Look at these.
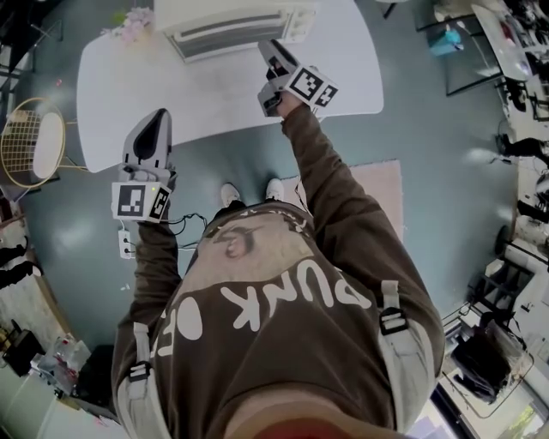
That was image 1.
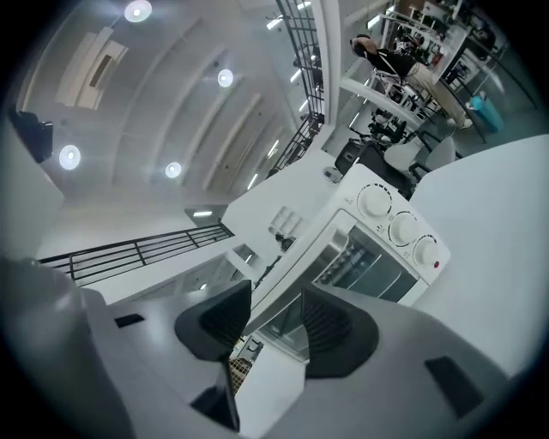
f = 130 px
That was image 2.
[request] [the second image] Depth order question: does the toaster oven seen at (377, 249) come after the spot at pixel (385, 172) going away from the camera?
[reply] No.
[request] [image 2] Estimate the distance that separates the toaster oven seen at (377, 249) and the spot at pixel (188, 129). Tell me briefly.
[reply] They're about 5.04 metres apart.
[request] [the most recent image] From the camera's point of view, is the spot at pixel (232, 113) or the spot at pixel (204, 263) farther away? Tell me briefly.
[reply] The spot at pixel (232, 113) sits farther back.
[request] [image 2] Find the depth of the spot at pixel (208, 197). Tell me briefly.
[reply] 5.11 metres, roughly.
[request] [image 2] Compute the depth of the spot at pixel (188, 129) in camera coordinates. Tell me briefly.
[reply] The camera is 3.12 metres from the spot at pixel (188, 129).
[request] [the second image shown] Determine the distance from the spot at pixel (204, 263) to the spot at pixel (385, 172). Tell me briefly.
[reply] Somewhere around 3.60 metres.
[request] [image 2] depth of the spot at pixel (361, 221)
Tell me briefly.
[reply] It's roughly 0.17 metres from the lens.
